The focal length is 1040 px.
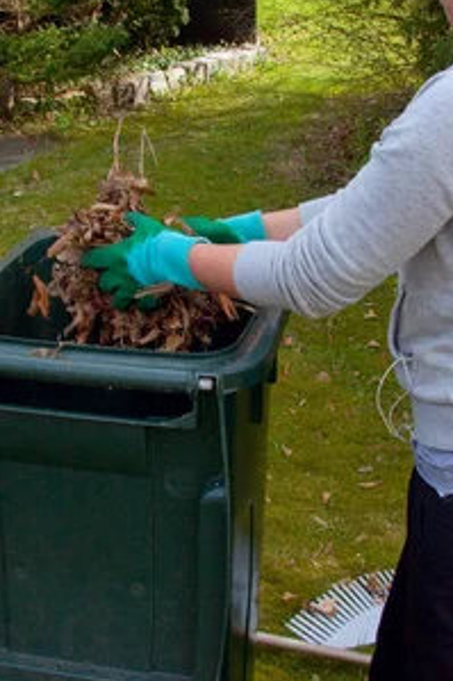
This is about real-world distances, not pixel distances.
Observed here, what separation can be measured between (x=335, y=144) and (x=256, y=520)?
5347 mm

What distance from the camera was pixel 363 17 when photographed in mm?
6646

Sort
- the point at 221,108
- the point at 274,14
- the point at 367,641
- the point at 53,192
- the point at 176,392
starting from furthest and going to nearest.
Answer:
the point at 274,14
the point at 221,108
the point at 53,192
the point at 367,641
the point at 176,392

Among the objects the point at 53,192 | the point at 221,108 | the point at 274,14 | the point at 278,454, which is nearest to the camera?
the point at 278,454

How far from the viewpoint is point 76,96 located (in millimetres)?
8129

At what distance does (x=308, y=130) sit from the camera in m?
7.65

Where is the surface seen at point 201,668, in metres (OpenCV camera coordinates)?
(-0.05, 0.61, 1.94)

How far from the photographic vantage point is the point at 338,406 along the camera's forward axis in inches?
170

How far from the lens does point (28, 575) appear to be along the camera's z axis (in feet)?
6.51

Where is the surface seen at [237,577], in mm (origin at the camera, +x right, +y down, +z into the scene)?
(22, 452, 1995)

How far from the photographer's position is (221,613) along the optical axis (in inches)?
74.4

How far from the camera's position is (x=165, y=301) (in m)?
1.93

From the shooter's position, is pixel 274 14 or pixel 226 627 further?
pixel 274 14

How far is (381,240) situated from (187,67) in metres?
7.68

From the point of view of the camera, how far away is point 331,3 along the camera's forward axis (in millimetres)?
6698

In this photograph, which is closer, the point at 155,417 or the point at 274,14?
the point at 155,417

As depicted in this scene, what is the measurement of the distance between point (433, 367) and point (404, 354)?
81mm

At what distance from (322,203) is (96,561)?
2.57 ft

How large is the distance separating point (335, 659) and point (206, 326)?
139cm

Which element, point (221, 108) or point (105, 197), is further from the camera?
point (221, 108)

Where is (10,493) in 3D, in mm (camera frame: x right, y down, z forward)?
(-401, 282, 1929)

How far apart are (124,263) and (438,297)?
1.92 feet

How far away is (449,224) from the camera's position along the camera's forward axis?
1.55m
